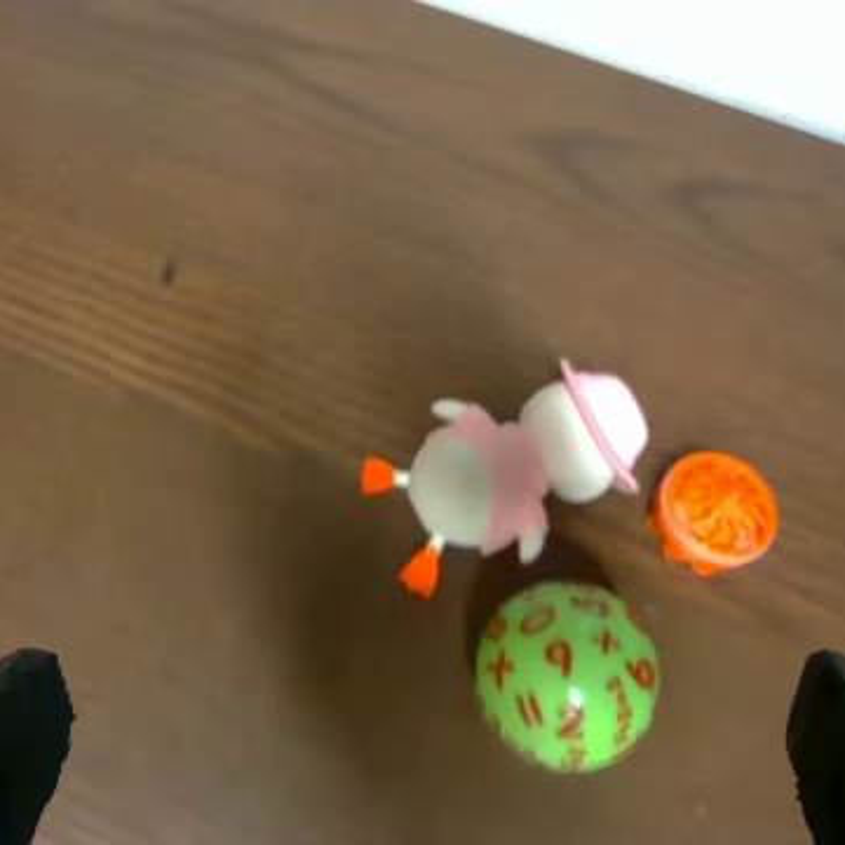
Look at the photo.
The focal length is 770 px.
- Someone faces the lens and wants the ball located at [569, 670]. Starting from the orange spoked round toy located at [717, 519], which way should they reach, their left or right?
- Right.
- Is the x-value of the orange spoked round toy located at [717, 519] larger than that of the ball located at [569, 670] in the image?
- Yes.
